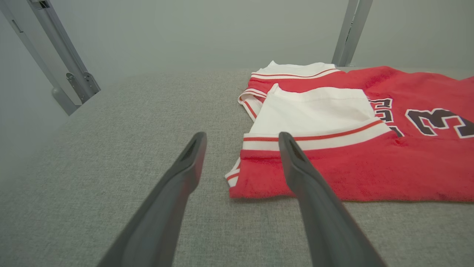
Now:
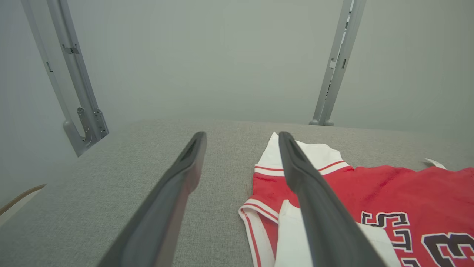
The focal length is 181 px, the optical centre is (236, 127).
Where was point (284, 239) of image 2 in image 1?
hidden
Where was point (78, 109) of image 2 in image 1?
[67, 75]
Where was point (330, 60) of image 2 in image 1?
out of view
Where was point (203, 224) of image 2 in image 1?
[208, 198]
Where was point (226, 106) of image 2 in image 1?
[229, 55]
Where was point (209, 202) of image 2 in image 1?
[214, 168]
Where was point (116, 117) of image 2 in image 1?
[109, 80]
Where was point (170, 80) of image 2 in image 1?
[160, 28]
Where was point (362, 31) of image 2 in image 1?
out of view
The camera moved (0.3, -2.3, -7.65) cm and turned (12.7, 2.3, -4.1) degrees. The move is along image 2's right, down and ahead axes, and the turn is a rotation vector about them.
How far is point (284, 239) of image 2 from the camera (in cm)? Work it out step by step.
Match in image 1: hidden, so can't triangulate
Depth ≈ 19.7 cm
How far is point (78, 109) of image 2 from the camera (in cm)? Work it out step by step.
Match in image 1: (67, 75)
Lens distortion: too large to triangulate
Depth ≈ 75.7 cm
